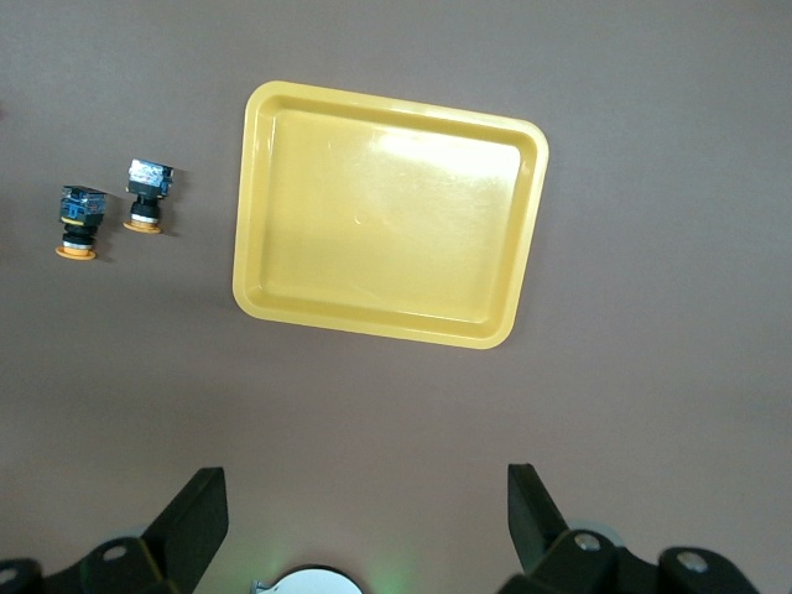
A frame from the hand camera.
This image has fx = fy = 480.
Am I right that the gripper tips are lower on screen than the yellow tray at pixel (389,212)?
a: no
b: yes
b: yes
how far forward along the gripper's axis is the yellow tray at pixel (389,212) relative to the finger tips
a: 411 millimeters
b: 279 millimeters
a: 411 millimeters
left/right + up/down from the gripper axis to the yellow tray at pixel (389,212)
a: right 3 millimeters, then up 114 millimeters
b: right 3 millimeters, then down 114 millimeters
a: right 3 millimeters, then up 114 millimeters
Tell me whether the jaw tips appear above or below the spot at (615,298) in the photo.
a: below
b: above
a: below
